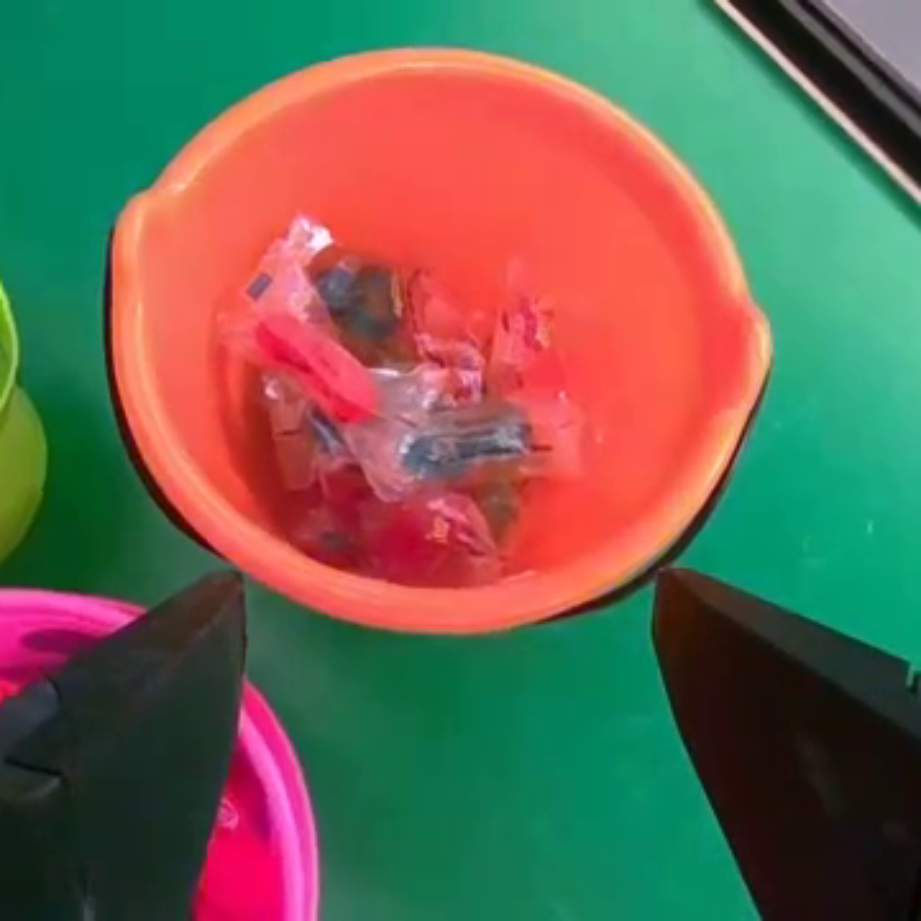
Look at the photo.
(1) In the approach direction, what's the distance between the fingertips and the orange bucket near (436,336)? Give it in mm. A rough figure will do.
Solution: That'd be 198mm.
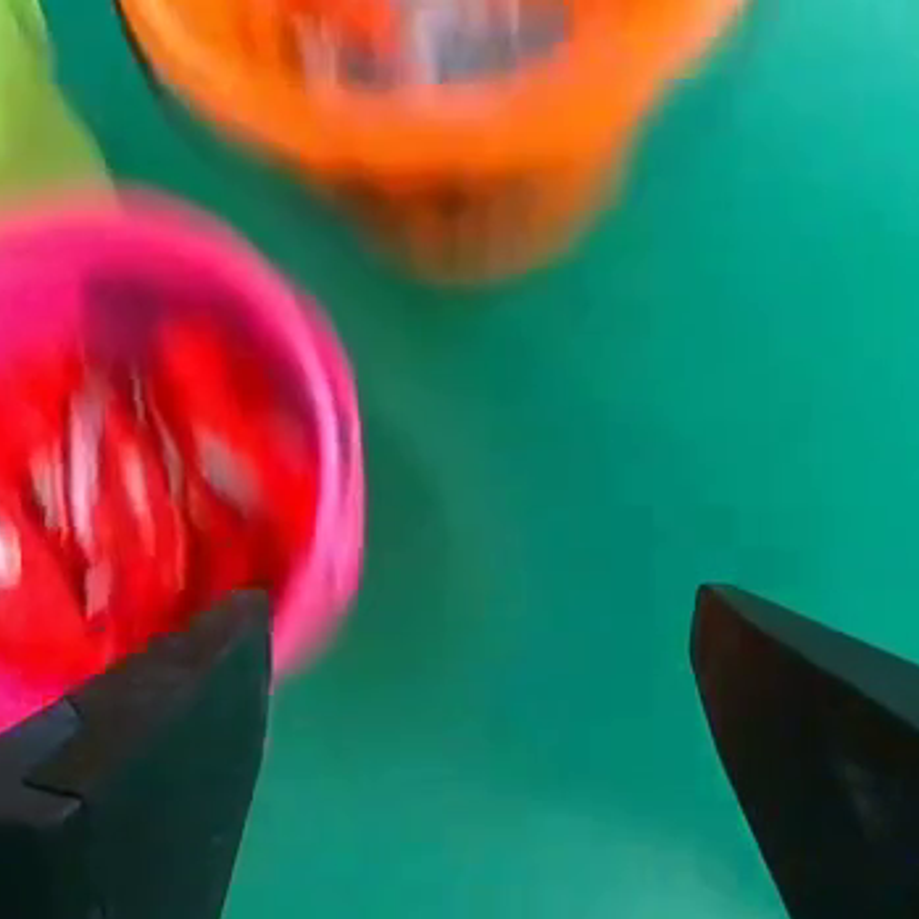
(2) In the approach direction, what's the distance between the fingertips and the pink bucket near (61,475)? Give it in mm. A rough figure will do.
Solution: That'd be 148mm.
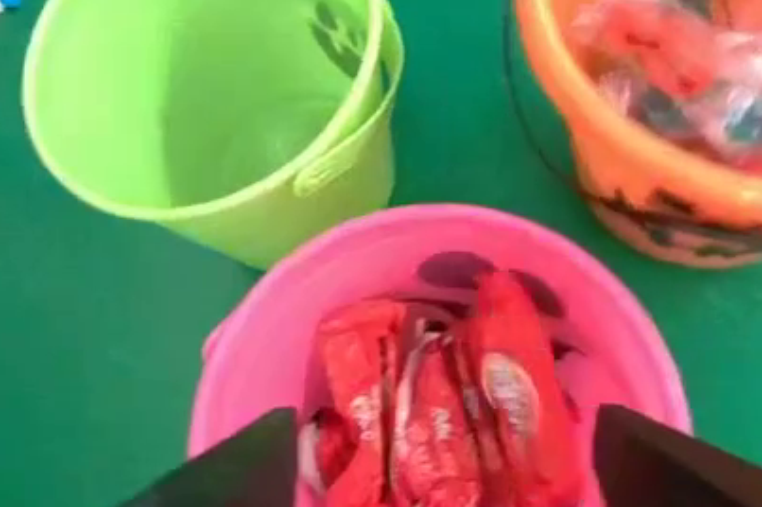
(3) In the approach direction, what's the distance between the fingertips and the green bucket near (227,99)? Give it in mm. A rough figure will do.
Solution: That'd be 259mm.
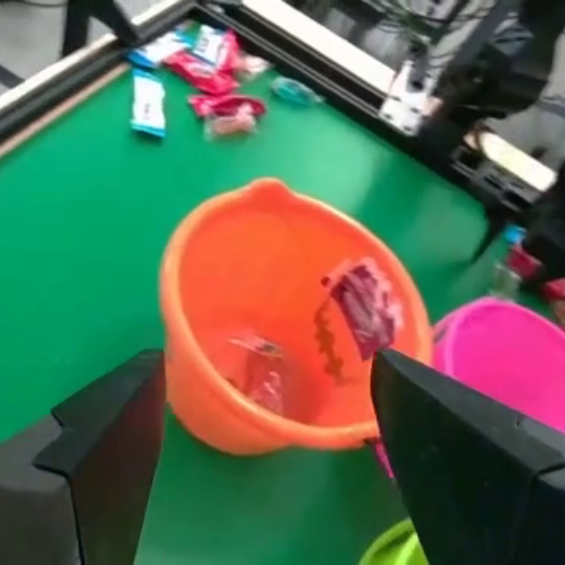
(4) In the approach direction, what's the distance between the fingertips and the red candy near (366,311)? Give it in mm. A rough figure will do.
Solution: That'd be 227mm.
